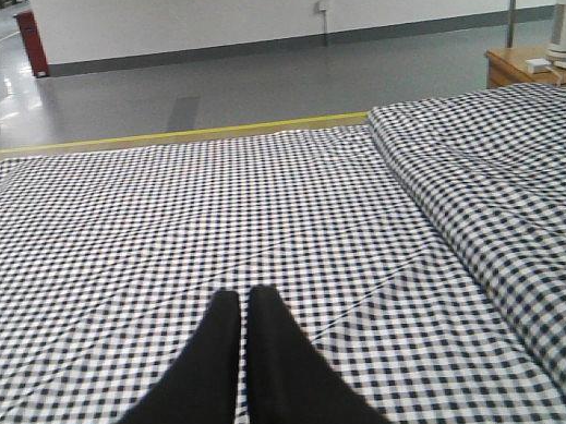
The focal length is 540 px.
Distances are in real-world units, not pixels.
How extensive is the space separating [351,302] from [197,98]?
9.636 feet

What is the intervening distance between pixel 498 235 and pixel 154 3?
4007 mm

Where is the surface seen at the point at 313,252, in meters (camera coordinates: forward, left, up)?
(0.938, -0.052, -0.069)

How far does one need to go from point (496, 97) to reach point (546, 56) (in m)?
0.681

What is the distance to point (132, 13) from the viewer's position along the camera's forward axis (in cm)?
422.7

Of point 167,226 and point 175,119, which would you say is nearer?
point 167,226

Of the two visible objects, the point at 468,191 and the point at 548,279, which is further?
the point at 468,191

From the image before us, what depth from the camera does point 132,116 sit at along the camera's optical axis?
10.995ft

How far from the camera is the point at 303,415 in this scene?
0.236 feet

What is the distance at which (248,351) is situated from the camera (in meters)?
0.105

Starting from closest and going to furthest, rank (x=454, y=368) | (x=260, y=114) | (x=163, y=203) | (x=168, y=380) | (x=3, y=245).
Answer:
(x=168, y=380)
(x=454, y=368)
(x=3, y=245)
(x=163, y=203)
(x=260, y=114)

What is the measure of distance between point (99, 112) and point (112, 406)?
311.6cm

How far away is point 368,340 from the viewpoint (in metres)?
0.742

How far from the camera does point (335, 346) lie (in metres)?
0.737

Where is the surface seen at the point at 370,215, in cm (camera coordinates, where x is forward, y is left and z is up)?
(103.0, -16.3, -0.6)

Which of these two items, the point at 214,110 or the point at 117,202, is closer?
the point at 117,202

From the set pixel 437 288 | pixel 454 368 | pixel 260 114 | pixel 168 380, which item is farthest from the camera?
pixel 260 114

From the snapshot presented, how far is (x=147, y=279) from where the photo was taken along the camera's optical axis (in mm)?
896

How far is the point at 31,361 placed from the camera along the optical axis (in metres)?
0.739

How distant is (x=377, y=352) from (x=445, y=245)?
0.274 metres

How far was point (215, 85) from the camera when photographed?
12.335ft

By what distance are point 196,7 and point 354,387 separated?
4087 millimetres

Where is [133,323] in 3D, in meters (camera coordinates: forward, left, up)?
(0.801, 0.223, -0.166)
